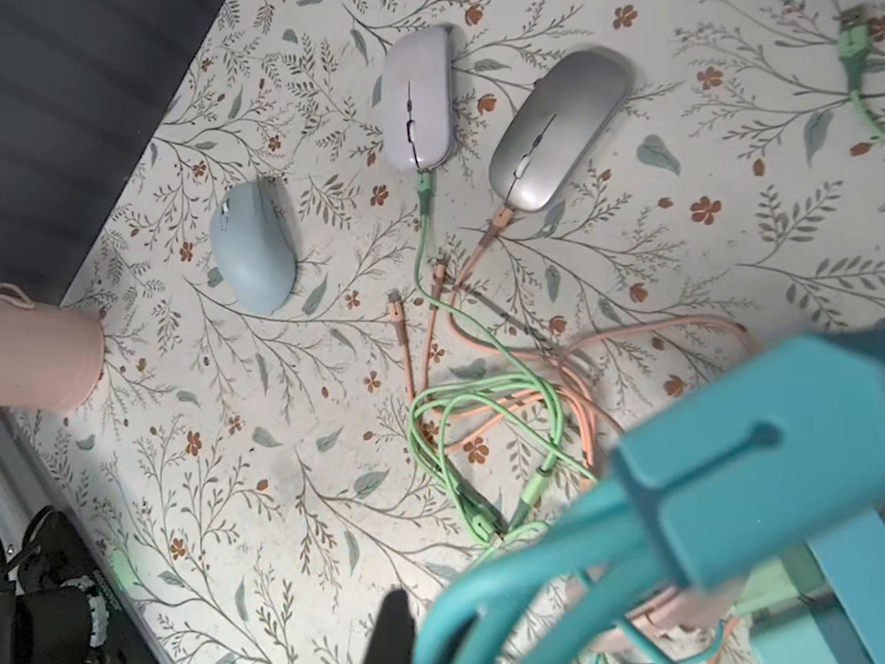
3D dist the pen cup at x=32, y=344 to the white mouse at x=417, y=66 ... 0.395 m
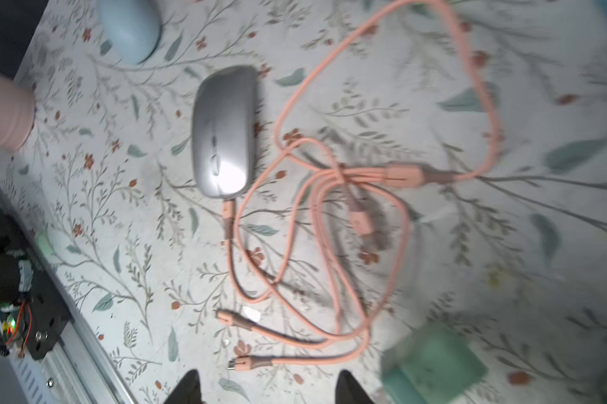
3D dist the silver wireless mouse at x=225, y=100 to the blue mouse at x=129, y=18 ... 0.156 m
